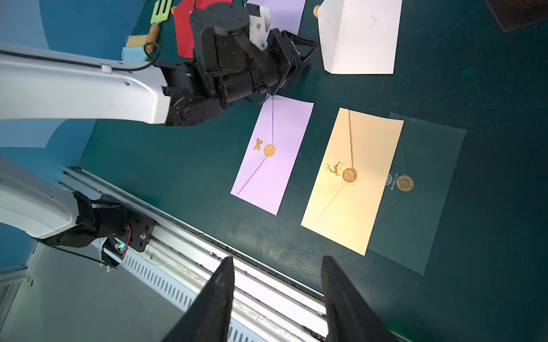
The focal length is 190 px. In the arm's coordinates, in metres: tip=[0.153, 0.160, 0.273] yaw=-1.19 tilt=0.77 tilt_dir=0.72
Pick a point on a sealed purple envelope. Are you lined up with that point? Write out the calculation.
Sealed purple envelope: pixel (276, 154)
Going straight down, the gripper lands at: (320, 229)
Offset right in the image ≈ -0.083 m
Offset up in the image ≈ 0.134 m
Image right, in the arm's axes = (cos(yaw), sin(yaw)) = (cos(-1.19), sin(-1.19)) = (0.372, -0.928)
Image up, in the arm's axes = (-sin(yaw), cos(yaw)) = (0.928, 0.372)
Move = offset right × image right + offset up × image up = -0.083 × (0.372, -0.928) + 0.134 × (0.928, 0.372) = (0.093, 0.127) m
Goal = tip + move = (0.153, 0.160) + (0.093, 0.127) = (0.246, 0.287) m
Length of the move = √(0.093² + 0.127²) = 0.157 m
Lined up (within 0.02 m)? 0.157 ≥ 0.02, so no
